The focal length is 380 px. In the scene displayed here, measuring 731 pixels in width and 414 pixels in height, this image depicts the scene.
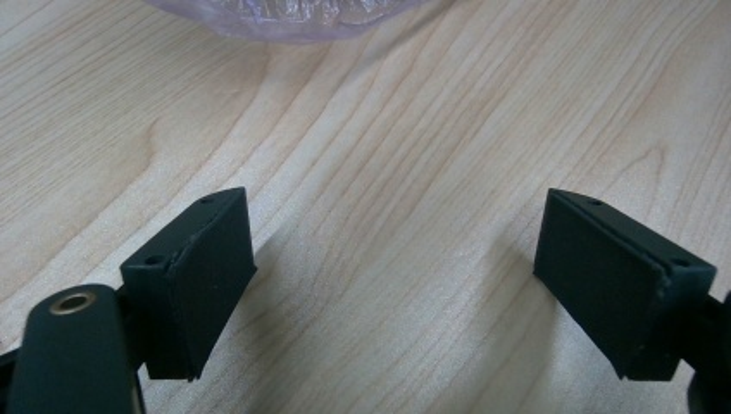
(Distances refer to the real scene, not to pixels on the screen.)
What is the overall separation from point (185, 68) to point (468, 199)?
111 millimetres

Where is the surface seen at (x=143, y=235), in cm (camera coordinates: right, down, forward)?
(-6.4, 0.8, 10.7)

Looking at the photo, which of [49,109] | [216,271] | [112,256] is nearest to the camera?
[216,271]

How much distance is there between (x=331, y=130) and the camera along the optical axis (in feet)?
0.406

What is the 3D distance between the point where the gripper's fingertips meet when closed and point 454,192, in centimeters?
2.1

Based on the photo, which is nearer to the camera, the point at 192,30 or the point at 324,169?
the point at 324,169

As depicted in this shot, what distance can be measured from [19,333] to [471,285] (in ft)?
0.375

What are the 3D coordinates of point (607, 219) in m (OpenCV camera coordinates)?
(0.046, 0.002, 0.071)

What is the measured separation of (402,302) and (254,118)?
0.255ft

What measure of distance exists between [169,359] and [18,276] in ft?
0.229

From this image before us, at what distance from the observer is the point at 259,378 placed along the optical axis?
0.091 meters

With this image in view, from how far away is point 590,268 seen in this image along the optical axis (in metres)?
0.072

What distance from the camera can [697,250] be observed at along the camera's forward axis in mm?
106

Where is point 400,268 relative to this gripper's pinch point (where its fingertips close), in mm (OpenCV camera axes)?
(0, 9, -10)

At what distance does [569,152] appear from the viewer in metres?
0.120

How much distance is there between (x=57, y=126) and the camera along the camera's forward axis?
0.407ft

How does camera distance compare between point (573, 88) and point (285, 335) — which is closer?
point (285, 335)

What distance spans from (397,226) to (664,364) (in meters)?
0.065

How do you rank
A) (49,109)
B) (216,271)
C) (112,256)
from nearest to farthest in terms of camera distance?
(216,271) < (112,256) < (49,109)

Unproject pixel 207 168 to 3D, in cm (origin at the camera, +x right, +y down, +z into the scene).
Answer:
(-5.0, -1.2, 11.7)

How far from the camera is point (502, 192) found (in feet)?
0.373

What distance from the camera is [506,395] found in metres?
0.089

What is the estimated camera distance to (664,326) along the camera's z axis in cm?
5.9

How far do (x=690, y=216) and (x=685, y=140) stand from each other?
0.095 ft

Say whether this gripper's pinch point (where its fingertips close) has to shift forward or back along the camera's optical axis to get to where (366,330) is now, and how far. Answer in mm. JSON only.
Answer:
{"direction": "back", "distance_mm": 17}

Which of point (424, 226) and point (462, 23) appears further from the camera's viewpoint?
point (462, 23)

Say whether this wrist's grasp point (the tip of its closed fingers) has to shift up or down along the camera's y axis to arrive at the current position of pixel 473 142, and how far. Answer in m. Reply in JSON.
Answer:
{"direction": "up", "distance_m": 0.029}
